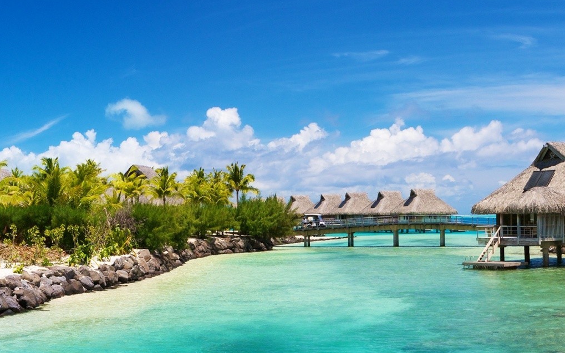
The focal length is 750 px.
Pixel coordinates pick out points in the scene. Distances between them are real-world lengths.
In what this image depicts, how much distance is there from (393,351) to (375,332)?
201 cm

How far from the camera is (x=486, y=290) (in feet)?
66.8

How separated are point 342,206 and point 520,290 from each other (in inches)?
1407

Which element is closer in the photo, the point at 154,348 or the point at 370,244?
the point at 154,348

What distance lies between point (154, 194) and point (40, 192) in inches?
931

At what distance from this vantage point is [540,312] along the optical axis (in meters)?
15.7

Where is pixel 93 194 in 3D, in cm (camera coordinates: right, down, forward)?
(-728, 71, 2976)

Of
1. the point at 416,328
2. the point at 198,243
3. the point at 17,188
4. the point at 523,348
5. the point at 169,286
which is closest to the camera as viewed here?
the point at 523,348

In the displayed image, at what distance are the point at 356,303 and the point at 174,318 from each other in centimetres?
469

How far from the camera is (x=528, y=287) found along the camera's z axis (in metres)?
20.7

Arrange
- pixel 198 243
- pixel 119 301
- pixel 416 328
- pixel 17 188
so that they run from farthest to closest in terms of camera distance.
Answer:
pixel 198 243
pixel 17 188
pixel 119 301
pixel 416 328

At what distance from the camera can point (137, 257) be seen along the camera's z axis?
2684 cm

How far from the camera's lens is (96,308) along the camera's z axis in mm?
17965

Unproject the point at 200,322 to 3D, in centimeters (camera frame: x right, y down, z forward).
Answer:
(-170, 307, 1596)

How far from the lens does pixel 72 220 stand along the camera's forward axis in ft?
83.4

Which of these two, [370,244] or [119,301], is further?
[370,244]

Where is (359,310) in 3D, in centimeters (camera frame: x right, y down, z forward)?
(181, 313, 1753)

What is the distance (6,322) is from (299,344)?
6.45 m

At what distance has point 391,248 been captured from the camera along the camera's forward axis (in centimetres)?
4537

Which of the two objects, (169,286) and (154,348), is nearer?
(154,348)

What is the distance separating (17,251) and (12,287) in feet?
16.6

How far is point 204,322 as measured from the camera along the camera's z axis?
1596 centimetres

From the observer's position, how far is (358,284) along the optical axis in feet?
77.7
